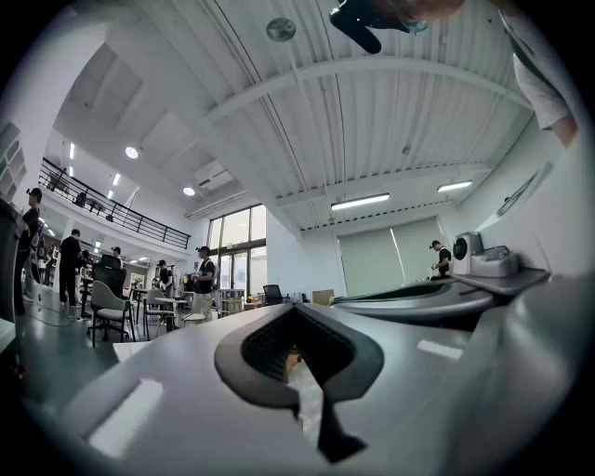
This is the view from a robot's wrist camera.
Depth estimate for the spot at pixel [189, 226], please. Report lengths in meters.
6.46 m.
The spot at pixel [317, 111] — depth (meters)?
1.29 m.
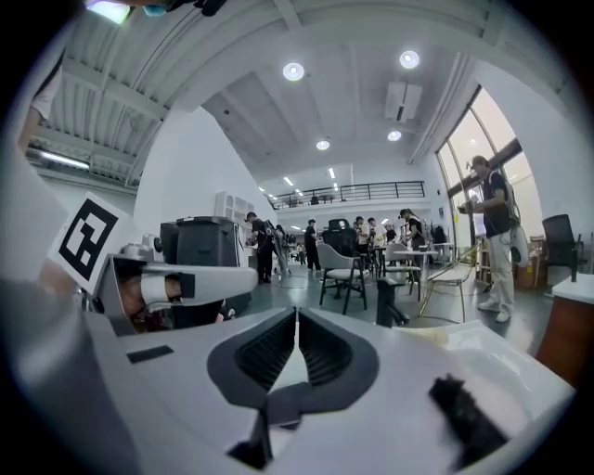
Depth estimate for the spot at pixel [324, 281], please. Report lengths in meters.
1.72 m.
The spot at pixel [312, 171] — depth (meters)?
6.79 m.
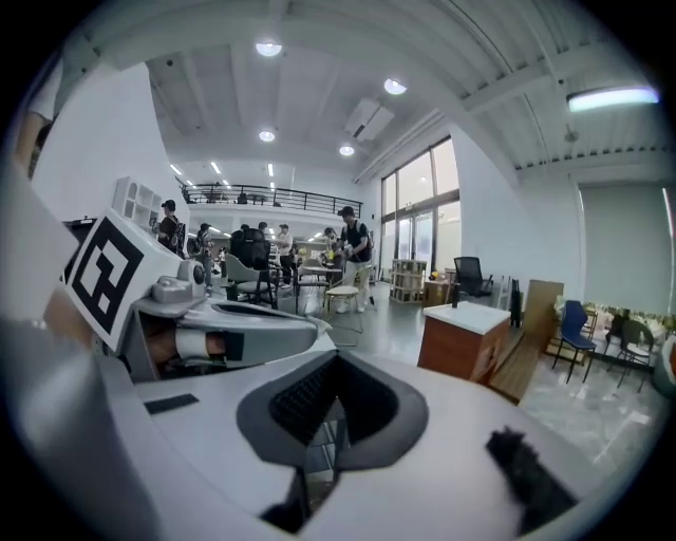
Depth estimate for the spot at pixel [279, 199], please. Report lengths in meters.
5.84 m.
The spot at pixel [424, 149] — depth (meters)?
3.92 m.
